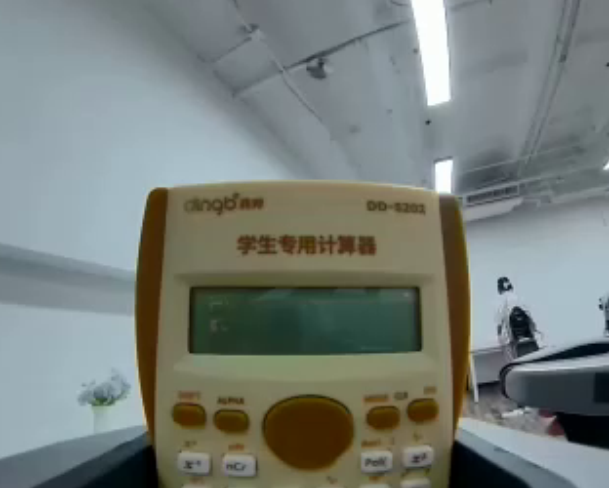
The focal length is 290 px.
(1) Is the spot at pixel x=442, y=469 less than 12 centimeters away from where the picture was taken?
Solution: yes
(2) Could you estimate how far the calculator at x=305, y=438 is from the camera? Give it in centimetres.
Solution: 7.0 centimeters
(3) Identify whichever of the spot at pixel x=170, y=79 and the spot at pixel x=543, y=408 lies farther from the camera.
Solution: the spot at pixel x=170, y=79
(4) Determine the additional camera distance of the spot at pixel x=102, y=147 over the spot at pixel x=381, y=375. Give it in centimetres.
Solution: 103.7 centimeters
(5) Measure the straight-line distance from the spot at pixel x=102, y=147 to the calculator at x=305, y=438. Give it in centimetres.
Solution: 144.2 centimeters
(6) I'd like the distance from the camera to the spot at pixel x=529, y=110. Give it in centimetres.
Solution: 325.1 centimeters
(7) How far is the spot at pixel x=442, y=469 located from the spot at pixel x=449, y=176? Give it in centimetres.
Solution: 435.9 centimeters
(8) Work out how far the spot at pixel x=449, y=176 is from the camera's viewpoint. Give it in centimetres.
Solution: 382.7 centimeters
